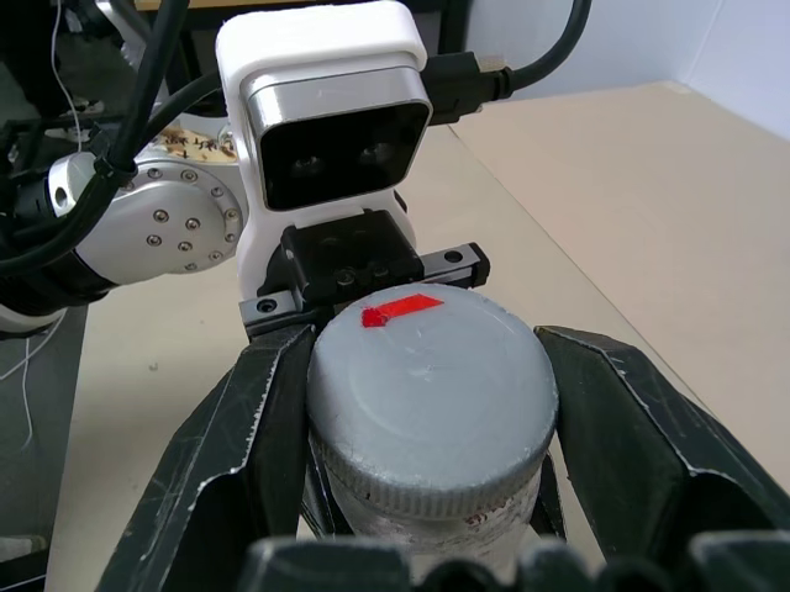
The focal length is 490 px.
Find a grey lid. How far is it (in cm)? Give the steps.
Position in the image: (432, 406)
Endpoints: (307, 401), (557, 401)
Apparent size = 557 - 307 = 250 px
Actual size ≈ 4.5 cm
Depth = focal length * actual size / apparent size = 490 * 4.5 / 250 = 8.8 cm
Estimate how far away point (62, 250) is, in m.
0.15
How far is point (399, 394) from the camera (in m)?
0.09
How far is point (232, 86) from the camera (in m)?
0.11
